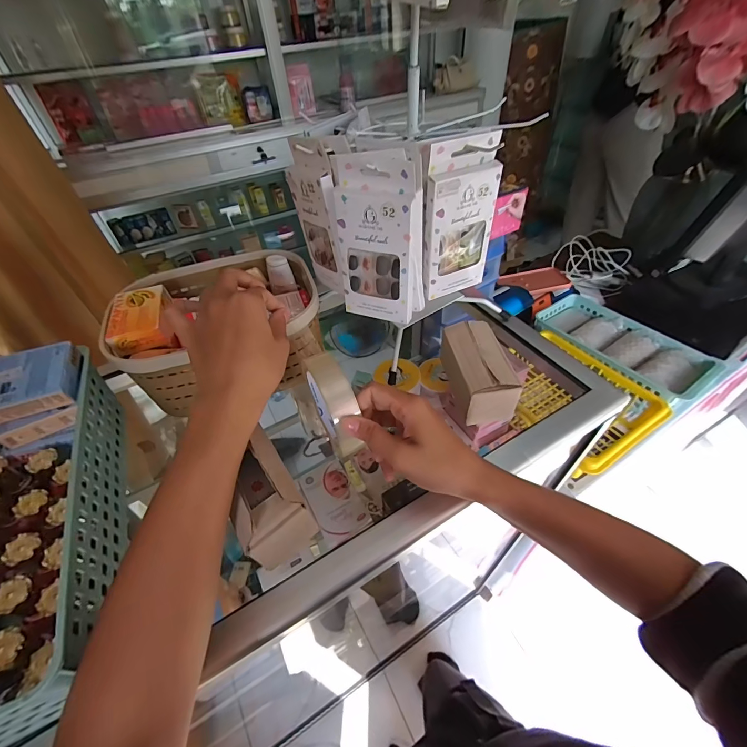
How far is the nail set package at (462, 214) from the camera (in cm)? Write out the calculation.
Edge pixels: (460, 136), (463, 289)
Real size ≈ 14.4 cm
Size in pixels = sqrt((463 - 460)^2 + (289 - 136)^2) = 153 px
Focal length ≈ 350 px
Distance = focal length * real size / size in pixels = 350 * 14.4 / 153 = 32.9 cm
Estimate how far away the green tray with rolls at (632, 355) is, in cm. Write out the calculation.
Edge pixels: (543, 310), (709, 390)
Real size ≈ 36.2 cm
Size in pixels = sqrt((709 - 543)^2 + (390 - 310)^2) = 184 px
Distance = focal length * real size / size in pixels = 350 * 36.2 / 184 = 68.9 cm
